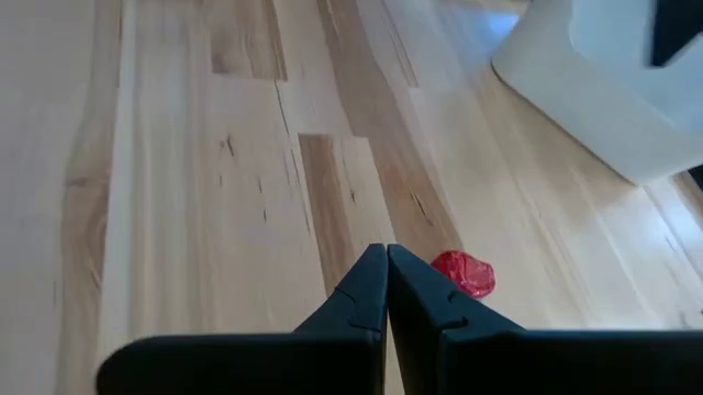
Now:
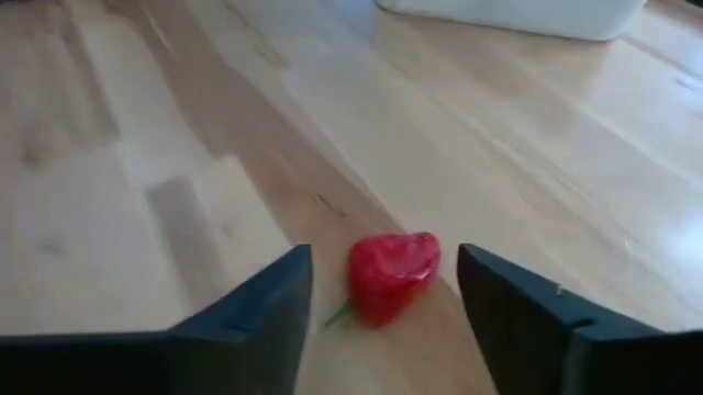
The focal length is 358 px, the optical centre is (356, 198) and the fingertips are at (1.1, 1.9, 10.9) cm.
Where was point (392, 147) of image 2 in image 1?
[473, 189]
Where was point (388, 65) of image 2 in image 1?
[486, 124]
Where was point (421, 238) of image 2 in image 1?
[486, 267]
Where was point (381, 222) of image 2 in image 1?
[453, 239]
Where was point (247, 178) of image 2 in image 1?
[372, 160]
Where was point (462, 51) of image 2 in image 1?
[539, 140]
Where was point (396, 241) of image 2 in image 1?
[473, 262]
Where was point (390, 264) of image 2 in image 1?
[467, 275]
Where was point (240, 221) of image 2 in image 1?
[362, 192]
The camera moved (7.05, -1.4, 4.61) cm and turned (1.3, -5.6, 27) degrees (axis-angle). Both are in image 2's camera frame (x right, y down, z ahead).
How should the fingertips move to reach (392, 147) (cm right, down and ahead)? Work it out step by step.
In image 1: (473, 189)
Lens distortion: small
Without the rotation = (473, 189) rotated by (-1.3, 5.6, -27) degrees = (496, 134)
Shift in x = 496 - 392 = 104 px
Pixels from centre = 496 - 356 = 140 px
Depth = (focal length * move right - pixels from centre * move ahead) / shift = (358 * 7.05 - 140 * 4.61) / 104 = (2523.9 - 645.4) / 104 = 1878.5 / 104 = 18.1 cm
Right of the camera = (x - centre x) * depth / focal length = (392 - 356) * 18.1 / 358 = 1.8 cm
Down from the camera = (y - centre y) * depth / focal length = (147 - 198) * 18.1 / 358 = -2.6 cm
From the fingertips = (right, down, depth) - fingertips = (1.8, -2.6, 18.1) - (1.1, 1.9, 10.9) = (0.7, -4.5, 7.2) cm
Between the fingers? no
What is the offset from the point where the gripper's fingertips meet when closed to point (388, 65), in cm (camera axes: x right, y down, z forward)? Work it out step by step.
In image 1: (486, 124)
Lens distortion: small
Without the rotation = (486, 124) rotated by (-1.3, 5.6, -27) degrees = (477, 69)
Shift in x = 477 - 388 = 89 px
Pixels from centre = 477 - 356 = 121 px
Depth = (focal length * move right - pixels from centre * move ahead) / shift = (358 * 7.05 - 121 * 4.61) / 89 = (2523.9 - 557.81) / 89 = 1966.09 / 89 = 22.1 cm
Right of the camera = (x - centre x) * depth / focal length = (388 - 356) * 22.1 / 358 = 2.0 cm
Down from the camera = (y - centre y) * depth / focal length = (65 - 198) * 22.1 / 358 = -8.2 cm
From the fingertips = (right, down, depth) - fingertips = (2.0, -8.2, 22.1) - (1.1, 1.9, 10.9) = (0.9, -10.1, 11.2) cm
Between the fingers? no
